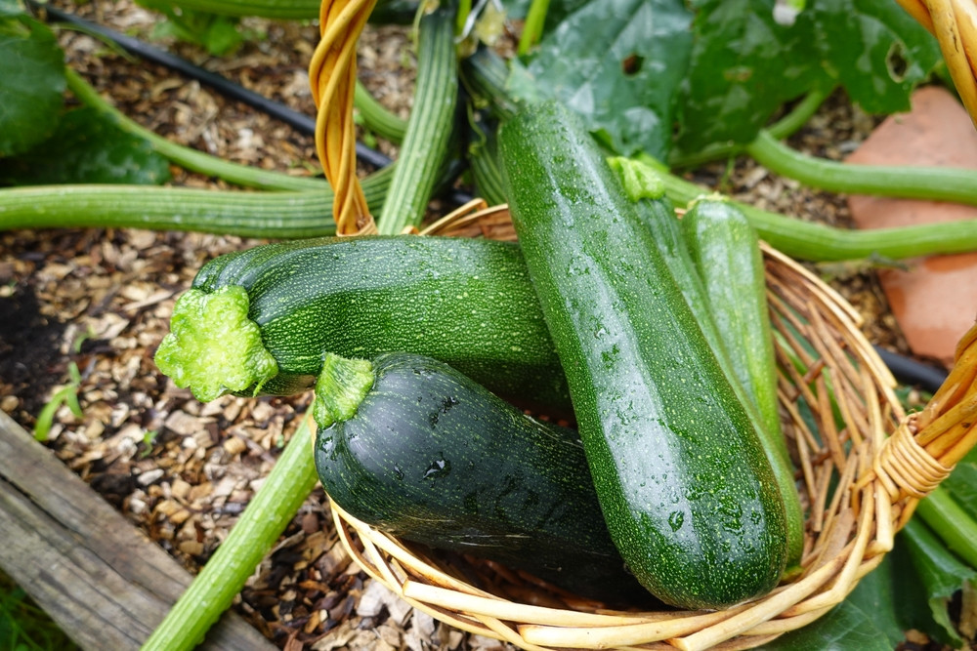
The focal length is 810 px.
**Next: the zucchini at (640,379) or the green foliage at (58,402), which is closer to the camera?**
The zucchini.

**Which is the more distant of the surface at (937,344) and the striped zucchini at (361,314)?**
The surface at (937,344).

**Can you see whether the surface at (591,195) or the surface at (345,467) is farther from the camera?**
The surface at (591,195).

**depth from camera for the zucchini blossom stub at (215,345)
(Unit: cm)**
32.6 cm.

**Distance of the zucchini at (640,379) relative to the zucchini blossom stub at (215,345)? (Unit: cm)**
17.2 cm.

